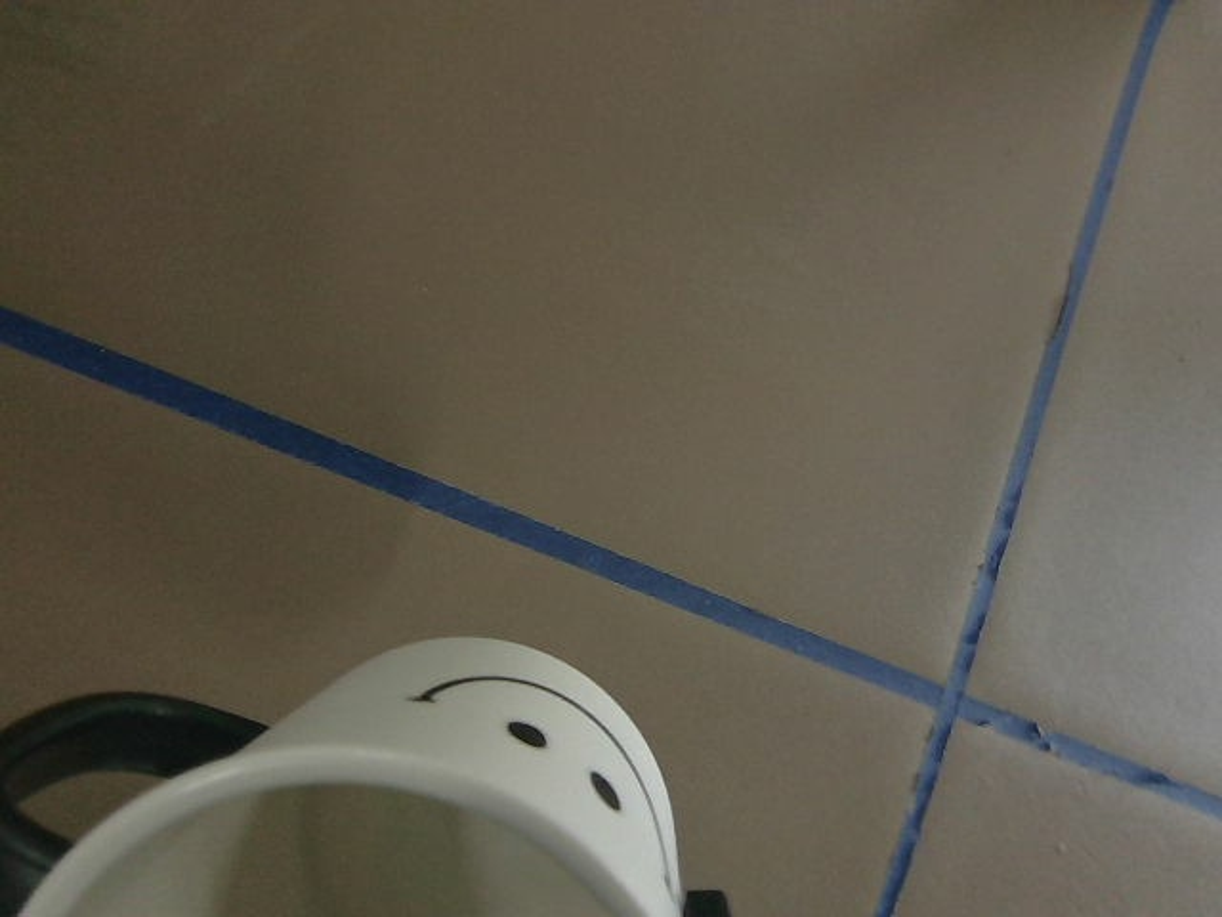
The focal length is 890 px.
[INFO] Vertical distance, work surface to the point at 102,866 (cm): 17.4
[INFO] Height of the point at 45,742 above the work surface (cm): 12.1
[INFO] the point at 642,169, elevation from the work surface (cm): 0.0
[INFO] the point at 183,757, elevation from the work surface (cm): 10.2
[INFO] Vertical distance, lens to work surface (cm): 29.4
